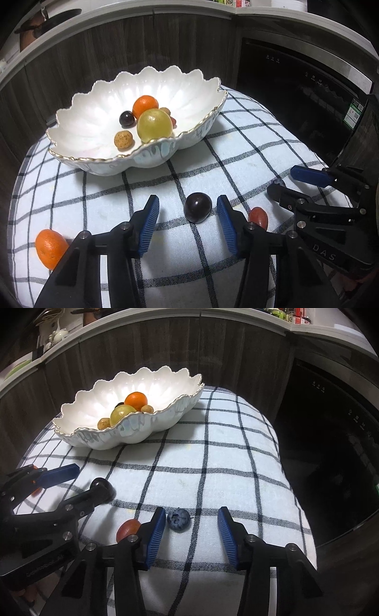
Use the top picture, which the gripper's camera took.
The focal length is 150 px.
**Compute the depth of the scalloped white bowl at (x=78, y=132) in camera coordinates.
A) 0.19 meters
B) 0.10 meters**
A)

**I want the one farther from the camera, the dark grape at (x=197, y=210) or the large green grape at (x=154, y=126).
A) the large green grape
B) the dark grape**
A)

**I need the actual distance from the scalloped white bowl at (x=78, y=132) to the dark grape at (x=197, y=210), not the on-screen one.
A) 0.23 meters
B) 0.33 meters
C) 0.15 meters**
A)

